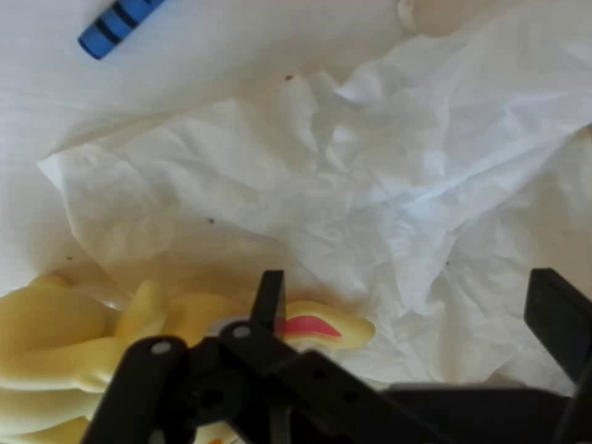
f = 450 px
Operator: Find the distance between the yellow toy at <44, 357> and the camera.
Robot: About 12.8 centimeters from the camera.
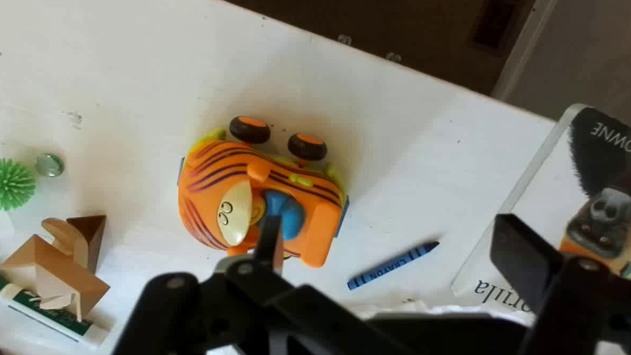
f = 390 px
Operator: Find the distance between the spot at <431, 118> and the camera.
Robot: About 28.8 centimeters from the camera.
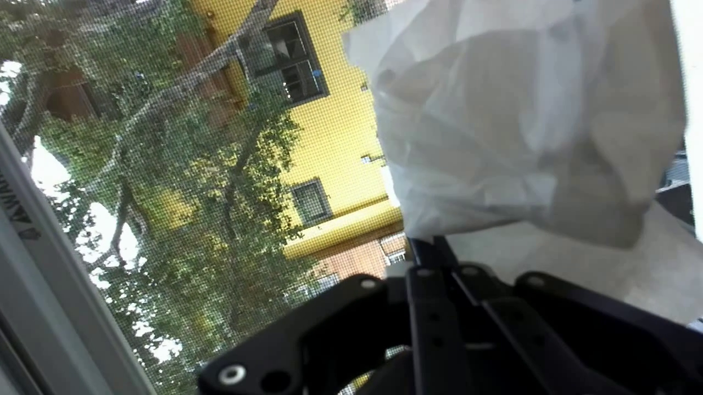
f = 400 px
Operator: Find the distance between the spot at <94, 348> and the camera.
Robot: About 21.2 centimeters from the camera.
